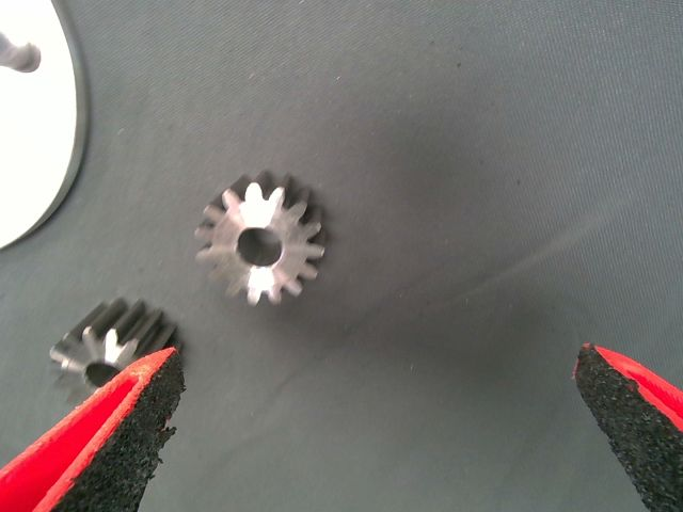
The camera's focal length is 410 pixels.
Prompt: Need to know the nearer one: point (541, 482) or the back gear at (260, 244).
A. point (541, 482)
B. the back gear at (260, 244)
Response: B. the back gear at (260, 244)

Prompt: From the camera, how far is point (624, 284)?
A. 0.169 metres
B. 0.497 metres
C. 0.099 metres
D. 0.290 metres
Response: A. 0.169 metres

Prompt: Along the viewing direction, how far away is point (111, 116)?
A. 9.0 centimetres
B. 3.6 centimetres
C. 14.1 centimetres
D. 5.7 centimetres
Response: C. 14.1 centimetres

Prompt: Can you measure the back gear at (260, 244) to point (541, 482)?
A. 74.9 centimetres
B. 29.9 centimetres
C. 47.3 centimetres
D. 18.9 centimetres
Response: D. 18.9 centimetres

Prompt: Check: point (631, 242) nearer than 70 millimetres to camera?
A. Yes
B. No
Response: B. No

